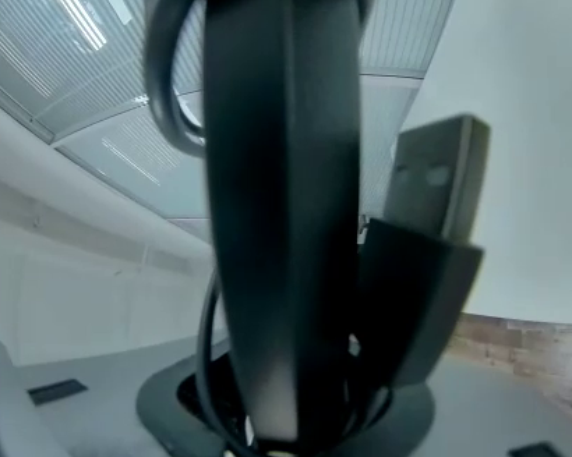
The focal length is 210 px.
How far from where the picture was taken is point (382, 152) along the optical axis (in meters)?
0.805

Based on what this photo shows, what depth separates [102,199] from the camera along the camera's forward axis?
130.9cm

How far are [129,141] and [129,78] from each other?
0.350 meters

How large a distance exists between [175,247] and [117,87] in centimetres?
259.2

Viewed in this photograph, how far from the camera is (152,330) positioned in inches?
104.34

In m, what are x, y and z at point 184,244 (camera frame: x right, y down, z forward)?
(-1.294, 0.214, 2.575)

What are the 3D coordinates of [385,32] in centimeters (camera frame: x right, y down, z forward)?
(23.6, -46.6, 35.6)

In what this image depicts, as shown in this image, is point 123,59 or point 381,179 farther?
point 381,179

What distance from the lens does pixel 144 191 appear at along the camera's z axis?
4.016 ft

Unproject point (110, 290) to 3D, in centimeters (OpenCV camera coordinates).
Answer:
(-206.6, 75.5, 206.8)

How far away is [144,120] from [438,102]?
0.946 m

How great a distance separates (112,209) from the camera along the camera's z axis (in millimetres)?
1493

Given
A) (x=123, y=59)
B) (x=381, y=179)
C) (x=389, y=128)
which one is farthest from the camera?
(x=381, y=179)

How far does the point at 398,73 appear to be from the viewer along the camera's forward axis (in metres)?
0.456

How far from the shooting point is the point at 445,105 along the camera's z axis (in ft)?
1.195

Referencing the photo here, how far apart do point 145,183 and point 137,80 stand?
74.9 cm

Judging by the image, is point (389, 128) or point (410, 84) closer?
point (410, 84)

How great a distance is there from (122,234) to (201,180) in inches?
77.18

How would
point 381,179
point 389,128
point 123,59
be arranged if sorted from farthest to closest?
point 381,179 > point 389,128 > point 123,59

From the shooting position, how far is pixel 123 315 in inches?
86.75

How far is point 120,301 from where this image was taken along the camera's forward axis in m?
2.192

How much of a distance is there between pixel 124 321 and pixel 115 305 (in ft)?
0.837
